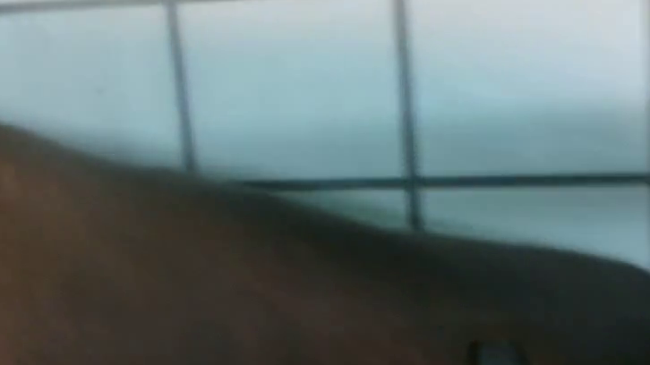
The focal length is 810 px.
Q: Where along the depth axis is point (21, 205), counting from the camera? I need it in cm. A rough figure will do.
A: 18 cm
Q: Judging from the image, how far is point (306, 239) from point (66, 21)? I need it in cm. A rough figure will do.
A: 7 cm
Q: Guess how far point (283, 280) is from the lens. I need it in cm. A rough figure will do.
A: 17 cm
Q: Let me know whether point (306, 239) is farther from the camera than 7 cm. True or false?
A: true
